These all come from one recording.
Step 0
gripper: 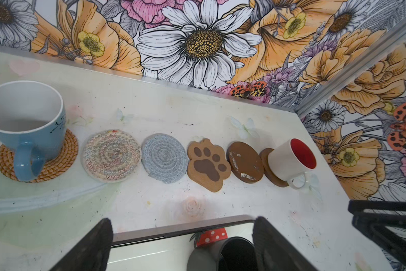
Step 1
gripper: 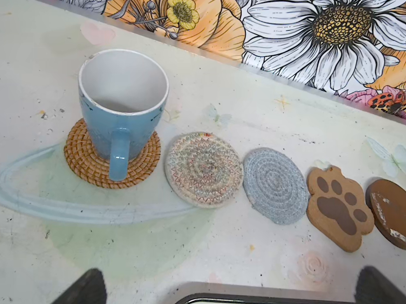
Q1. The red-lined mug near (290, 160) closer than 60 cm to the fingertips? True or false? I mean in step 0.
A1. true

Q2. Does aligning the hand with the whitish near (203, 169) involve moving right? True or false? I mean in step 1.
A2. false

